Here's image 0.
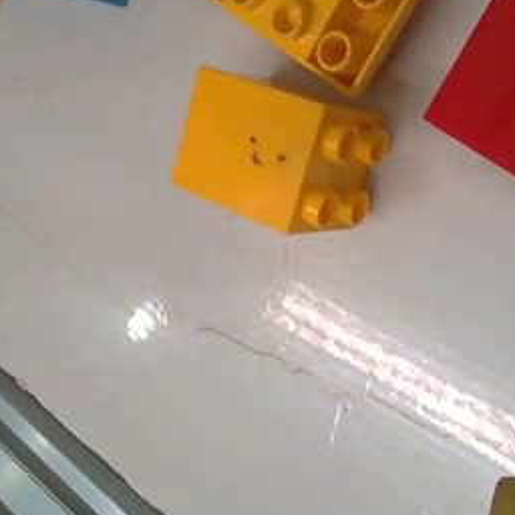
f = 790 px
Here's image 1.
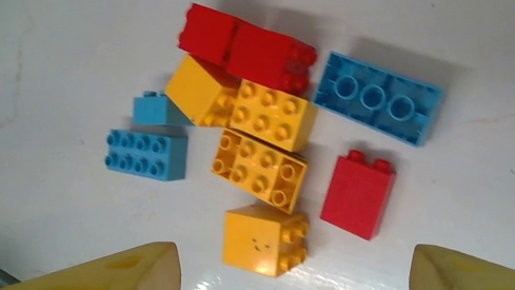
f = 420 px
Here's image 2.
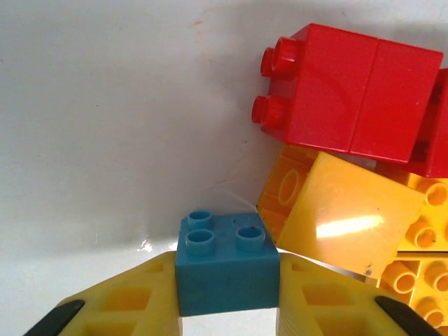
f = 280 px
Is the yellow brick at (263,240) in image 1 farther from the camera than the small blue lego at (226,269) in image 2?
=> yes
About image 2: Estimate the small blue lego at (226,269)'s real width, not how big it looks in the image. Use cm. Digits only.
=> 3.1
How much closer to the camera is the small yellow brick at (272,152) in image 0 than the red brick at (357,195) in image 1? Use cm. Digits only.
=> 4.1
